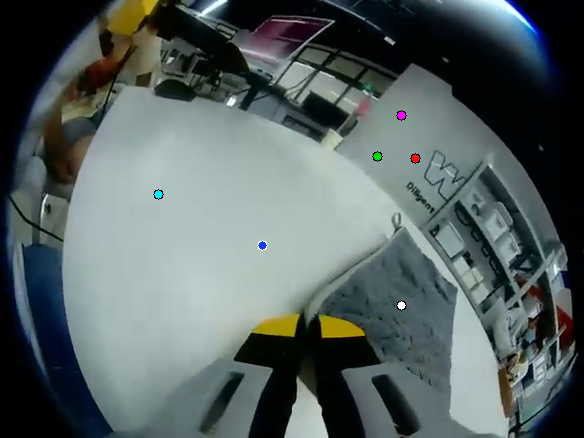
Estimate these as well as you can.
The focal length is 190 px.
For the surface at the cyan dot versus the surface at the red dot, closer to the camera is the surface at the cyan dot.
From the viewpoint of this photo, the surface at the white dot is 0.6 feet away.
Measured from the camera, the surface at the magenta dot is 6.8 feet away.
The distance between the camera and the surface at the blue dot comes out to 0.5 feet.
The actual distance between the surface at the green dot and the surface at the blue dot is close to 8.9 feet.
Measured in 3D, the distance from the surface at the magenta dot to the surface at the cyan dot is 9.5 feet.
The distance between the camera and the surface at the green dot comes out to 7.9 feet.
